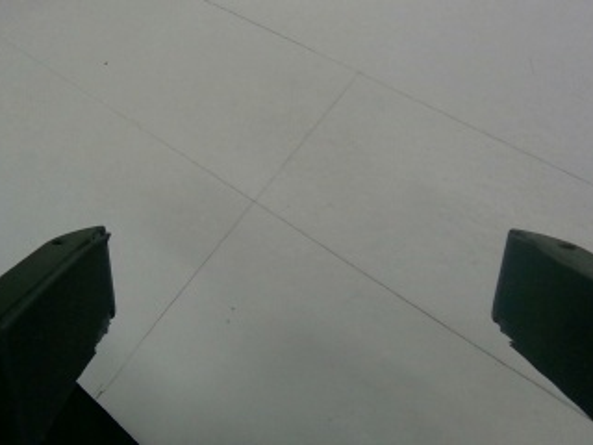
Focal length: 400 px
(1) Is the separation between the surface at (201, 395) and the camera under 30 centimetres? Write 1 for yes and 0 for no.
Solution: 1
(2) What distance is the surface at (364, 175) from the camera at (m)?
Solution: 0.198 metres
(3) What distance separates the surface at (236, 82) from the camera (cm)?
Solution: 22.1 centimetres
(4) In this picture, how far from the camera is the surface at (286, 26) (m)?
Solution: 0.235 metres
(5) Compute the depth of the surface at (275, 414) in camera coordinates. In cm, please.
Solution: 15.9 centimetres
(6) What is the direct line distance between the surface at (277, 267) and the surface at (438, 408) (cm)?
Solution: 8.5 centimetres
